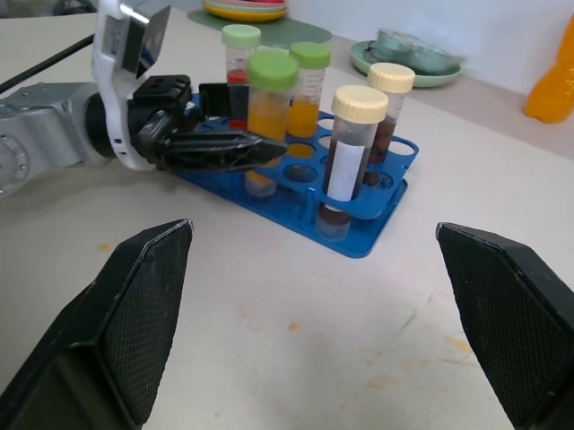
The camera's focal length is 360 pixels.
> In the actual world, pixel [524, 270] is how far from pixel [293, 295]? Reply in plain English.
I get 18.6 cm.
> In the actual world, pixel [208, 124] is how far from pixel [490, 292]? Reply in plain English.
I get 28.3 cm.
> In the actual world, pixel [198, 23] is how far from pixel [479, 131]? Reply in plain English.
I get 59.6 cm.
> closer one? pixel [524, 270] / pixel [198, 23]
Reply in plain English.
Pretty sure it's pixel [524, 270].
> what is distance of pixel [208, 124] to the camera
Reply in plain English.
It's 31.7 cm away.
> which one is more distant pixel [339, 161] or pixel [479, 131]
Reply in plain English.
It's pixel [479, 131].
